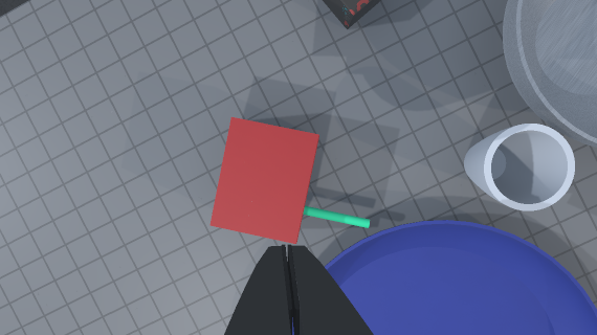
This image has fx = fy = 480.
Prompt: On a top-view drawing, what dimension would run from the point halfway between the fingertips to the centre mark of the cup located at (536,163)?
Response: Around 0.135 meters.

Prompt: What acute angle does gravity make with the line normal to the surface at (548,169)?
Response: Around 82°.

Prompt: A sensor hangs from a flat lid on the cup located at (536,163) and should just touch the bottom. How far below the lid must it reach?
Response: Around 0.056 meters.

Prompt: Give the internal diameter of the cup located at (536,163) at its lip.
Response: Around 0.041 meters.

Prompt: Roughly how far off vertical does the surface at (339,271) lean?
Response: Around 52°.

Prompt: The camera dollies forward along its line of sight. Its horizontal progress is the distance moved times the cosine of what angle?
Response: Around 87°.

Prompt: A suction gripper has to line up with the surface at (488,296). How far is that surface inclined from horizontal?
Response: Around 0°.

